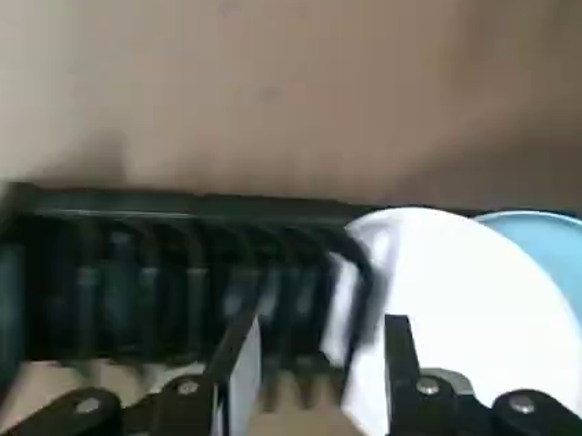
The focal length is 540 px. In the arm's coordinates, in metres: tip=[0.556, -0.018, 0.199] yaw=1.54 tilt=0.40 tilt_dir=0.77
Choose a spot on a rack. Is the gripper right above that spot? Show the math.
Rack: at (137, 282)
Where the gripper would land: (248, 123)
Gap right in the image: about -0.076 m
Gap up in the image: about -0.079 m
Image right, in the arm's axes = (cos(yaw), sin(yaw)) = (cos(1.54), sin(1.54)) = (0.031, 1.000)
Image up, in the arm's axes = (-sin(yaw), cos(yaw)) = (-1.000, 0.031)
Move = gap right * image right + gap up * image up = -0.076 * (0.031, 1.000) + (-0.079) * (-1.000, 0.031) = (0.077, -0.078) m
Goal = tip + move = (0.556, -0.018) + (0.077, -0.078) = (0.633, -0.096) m
Distance to move = sqrt(0.077^2 + (-0.078)^2) = 0.110 m
Lined up (within 0.02 m)? 0.110 >= 0.02, so no
